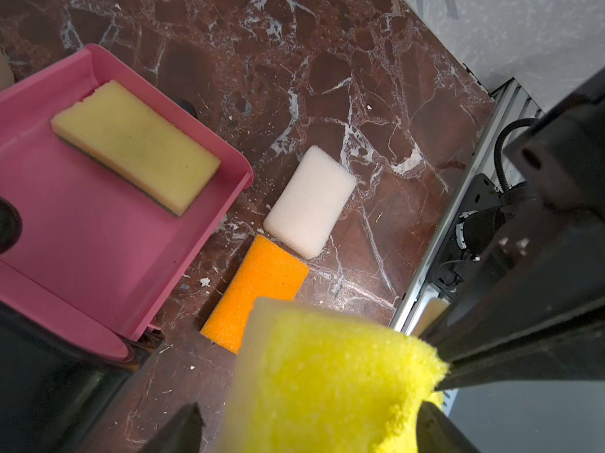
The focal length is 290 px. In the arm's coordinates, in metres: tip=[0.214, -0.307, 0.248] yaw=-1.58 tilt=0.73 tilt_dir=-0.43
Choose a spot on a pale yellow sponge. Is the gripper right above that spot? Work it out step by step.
Pale yellow sponge: at (351, 401)
Going straight down, the gripper lands at: (234, 346)
Offset right in the image ≈ 0.010 m
Offset up in the image ≈ 0.007 m (as if seen from straight overhead; perspective puts the point's pixel below the landing spot)
Image right, in the arm's axes = (cos(yaw), sin(yaw)) = (cos(-1.58), sin(-1.58)) = (-0.009, -1.000)
Image up, in the arm's axes = (-sin(yaw), cos(yaw)) = (1.000, -0.009)
Move = offset right × image right + offset up × image up = 0.010 × (-0.009, -1.000) + 0.007 × (1.000, -0.009) = (0.007, -0.010) m
Target = tip + move = (0.214, -0.307) + (0.007, -0.010) = (0.221, -0.317) m
Length of the move = √(0.007² + (-0.010)²) = 0.012 m
Lined up (within 0.02 m)? 0.012 < 0.02, so yes
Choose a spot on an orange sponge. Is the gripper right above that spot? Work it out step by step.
Orange sponge: at (273, 273)
Going straight down, the gripper lands at: (234, 346)
Offset right in the image ≈ 0.038 m
Offset up in the image ≈ 0.070 m
Image right, in the arm's axes = (cos(yaw), sin(yaw)) = (cos(-1.58), sin(-1.58)) = (-0.009, -1.000)
Image up, in the arm's axes = (-sin(yaw), cos(yaw)) = (1.000, -0.009)
Move = offset right × image right + offset up × image up = 0.038 × (-0.009, -1.000) + 0.070 × (1.000, -0.009) = (0.070, -0.039) m
Target = tip + move = (0.214, -0.307) + (0.070, -0.039) = (0.284, -0.346) m
Length of the move = √(0.070² + (-0.039)²) = 0.080 m
Lined up (within 0.02 m)? 0.080 ≥ 0.02, so no
